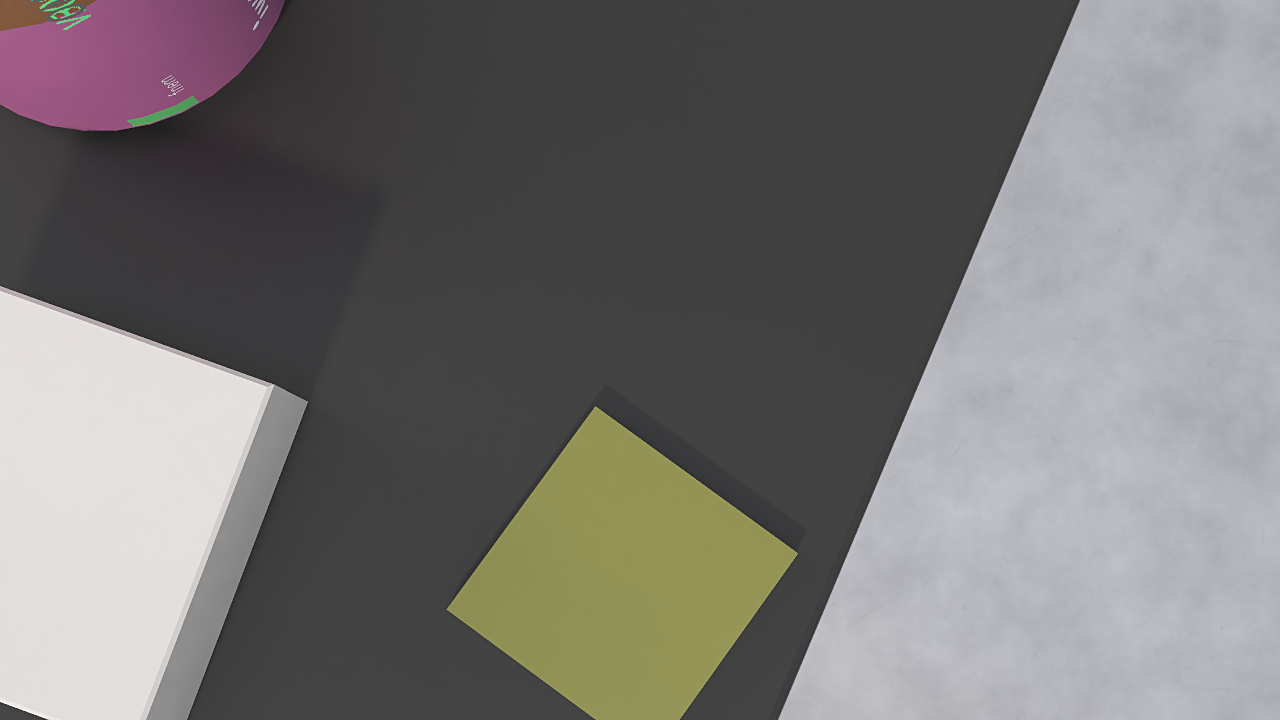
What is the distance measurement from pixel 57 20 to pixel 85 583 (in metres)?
0.09

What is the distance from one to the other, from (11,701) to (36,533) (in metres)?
0.03

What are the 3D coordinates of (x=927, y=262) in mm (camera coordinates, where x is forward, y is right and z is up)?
(351, 55, 19)

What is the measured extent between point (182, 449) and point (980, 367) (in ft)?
3.28

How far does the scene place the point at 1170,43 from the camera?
1.29 meters

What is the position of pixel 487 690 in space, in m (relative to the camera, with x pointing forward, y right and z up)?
(0.341, -0.029, -0.062)

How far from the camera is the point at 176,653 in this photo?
1.025 feet

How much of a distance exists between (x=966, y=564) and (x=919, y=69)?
3.040 ft

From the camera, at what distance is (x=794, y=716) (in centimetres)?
123.3

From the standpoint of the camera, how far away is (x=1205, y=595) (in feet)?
4.08

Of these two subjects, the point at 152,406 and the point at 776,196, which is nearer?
the point at 152,406

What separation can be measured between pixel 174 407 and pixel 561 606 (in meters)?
0.08

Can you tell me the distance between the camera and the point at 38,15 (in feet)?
0.91

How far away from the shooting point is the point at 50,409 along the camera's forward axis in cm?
31.2

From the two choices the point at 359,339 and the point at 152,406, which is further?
the point at 359,339

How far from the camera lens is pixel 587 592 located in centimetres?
34.0

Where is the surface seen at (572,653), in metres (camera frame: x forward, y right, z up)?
(0.338, -0.013, -0.054)

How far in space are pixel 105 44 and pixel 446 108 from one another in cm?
7.4

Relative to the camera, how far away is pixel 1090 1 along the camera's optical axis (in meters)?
1.29

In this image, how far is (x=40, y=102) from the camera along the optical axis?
0.33m
